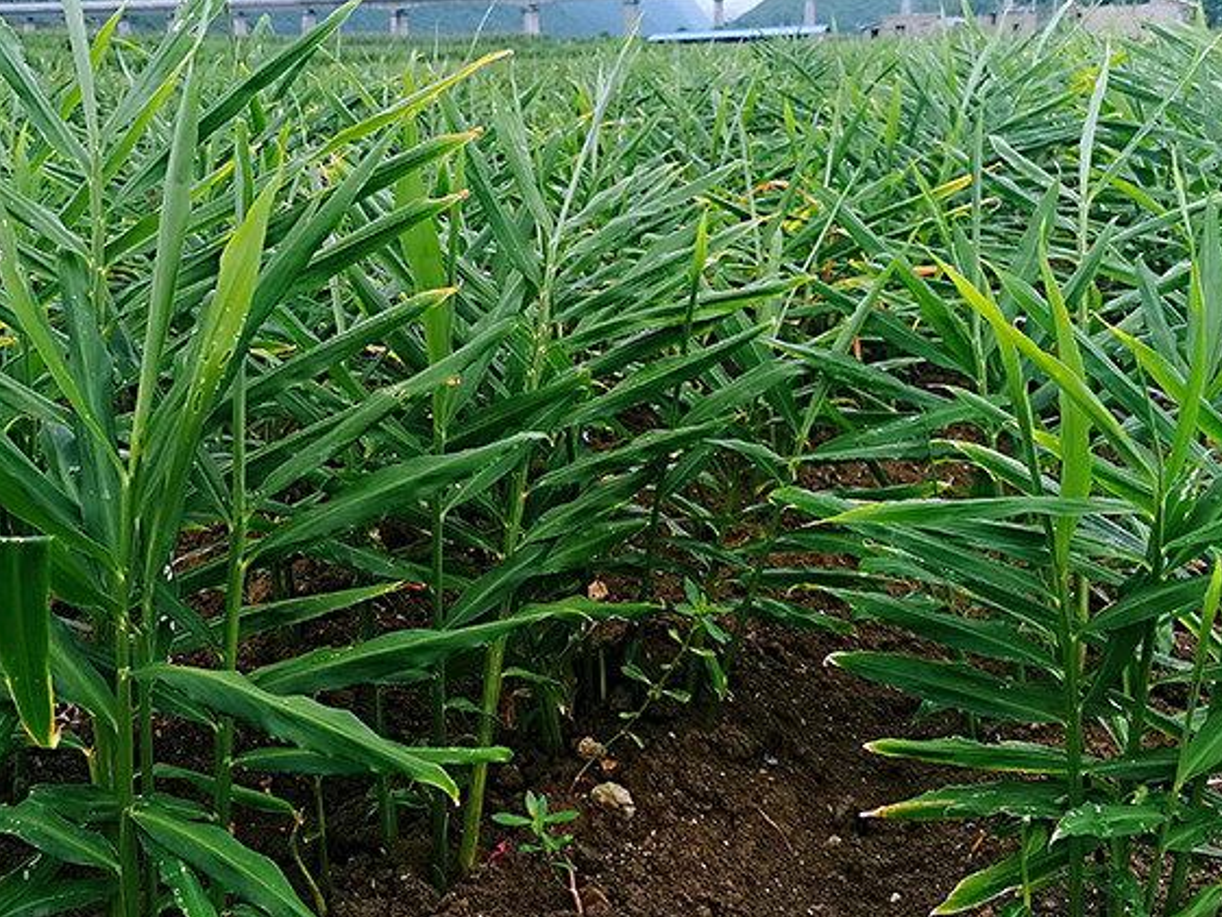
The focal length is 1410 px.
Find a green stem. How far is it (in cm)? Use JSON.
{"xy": [493, 691], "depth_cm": 116.3}
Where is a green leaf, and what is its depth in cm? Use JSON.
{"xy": [301, 724], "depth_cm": 81.5}
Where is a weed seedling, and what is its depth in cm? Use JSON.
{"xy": [545, 837], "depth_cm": 119.4}
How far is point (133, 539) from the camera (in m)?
0.826
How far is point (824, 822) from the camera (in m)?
1.330
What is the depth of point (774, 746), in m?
1.415
